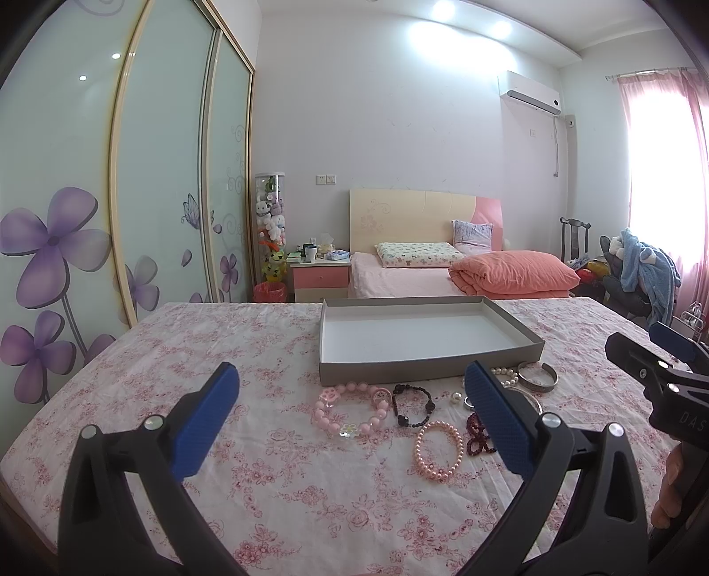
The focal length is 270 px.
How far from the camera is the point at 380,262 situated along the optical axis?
6.712 feet

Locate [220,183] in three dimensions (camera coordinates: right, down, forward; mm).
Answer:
(-895, -708, 1574)

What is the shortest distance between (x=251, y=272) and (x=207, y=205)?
40.67 inches

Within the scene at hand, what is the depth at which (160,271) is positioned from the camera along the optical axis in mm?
1001

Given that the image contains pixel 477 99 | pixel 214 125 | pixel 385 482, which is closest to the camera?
pixel 385 482

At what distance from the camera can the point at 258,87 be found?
1871 mm

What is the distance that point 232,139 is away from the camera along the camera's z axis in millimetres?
1699

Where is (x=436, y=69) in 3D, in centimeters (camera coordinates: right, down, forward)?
(80.8, -213.3, 190.6)

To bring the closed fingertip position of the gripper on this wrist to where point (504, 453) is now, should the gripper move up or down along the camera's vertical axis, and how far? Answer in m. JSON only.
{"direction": "down", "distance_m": 0.018}

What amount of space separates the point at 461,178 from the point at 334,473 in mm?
2621

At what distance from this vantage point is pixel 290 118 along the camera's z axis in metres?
2.012

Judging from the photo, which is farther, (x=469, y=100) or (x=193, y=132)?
(x=469, y=100)

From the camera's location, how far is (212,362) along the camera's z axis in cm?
34.6

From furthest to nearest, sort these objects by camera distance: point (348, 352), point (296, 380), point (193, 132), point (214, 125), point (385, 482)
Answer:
point (214, 125) → point (193, 132) → point (348, 352) → point (296, 380) → point (385, 482)

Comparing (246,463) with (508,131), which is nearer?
(246,463)

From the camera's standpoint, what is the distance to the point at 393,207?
7.427 feet

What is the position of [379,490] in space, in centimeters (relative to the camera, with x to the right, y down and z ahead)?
(2.2, 16.5, 17.7)

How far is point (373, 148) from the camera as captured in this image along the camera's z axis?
2.159 metres

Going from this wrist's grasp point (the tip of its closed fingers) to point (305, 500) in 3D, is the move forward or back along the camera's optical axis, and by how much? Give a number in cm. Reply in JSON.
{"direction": "forward", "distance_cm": 3.6}

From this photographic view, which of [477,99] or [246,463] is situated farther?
[477,99]

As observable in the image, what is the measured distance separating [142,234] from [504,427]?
1.232 metres

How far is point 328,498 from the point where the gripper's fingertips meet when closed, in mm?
140

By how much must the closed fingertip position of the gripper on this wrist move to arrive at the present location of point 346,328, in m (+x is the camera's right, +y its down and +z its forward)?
(-0.011, 0.031, 0.322)

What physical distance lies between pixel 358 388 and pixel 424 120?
2519mm

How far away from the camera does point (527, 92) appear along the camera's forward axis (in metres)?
1.855

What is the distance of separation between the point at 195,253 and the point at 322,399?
140.3cm

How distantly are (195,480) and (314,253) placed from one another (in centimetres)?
205.3
